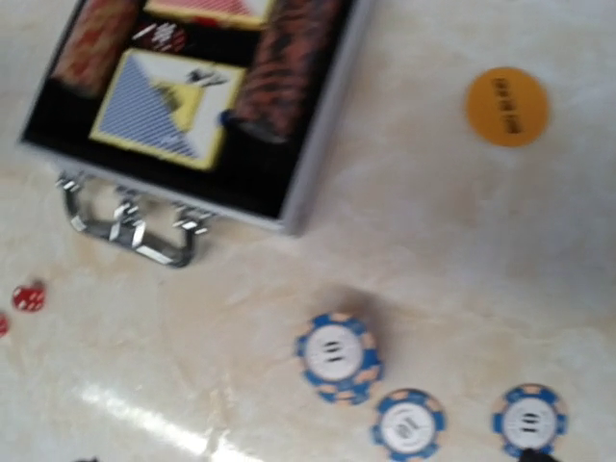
- Judging from the image, how far is pixel (192, 347) from pixel (219, 371)? I need it in meters. Just the number.
= 0.022
- Is pixel (359, 347) less than 0.1 m from the camera?
= No
- What depth does the camera see pixel (192, 347) at? I need it in meters. Just the number.
= 0.287
- pixel (535, 395) or pixel (219, 371) nearer to camera
= pixel (535, 395)
- Find the depth of pixel (29, 265). I need it in meters. Just the number.
= 0.326
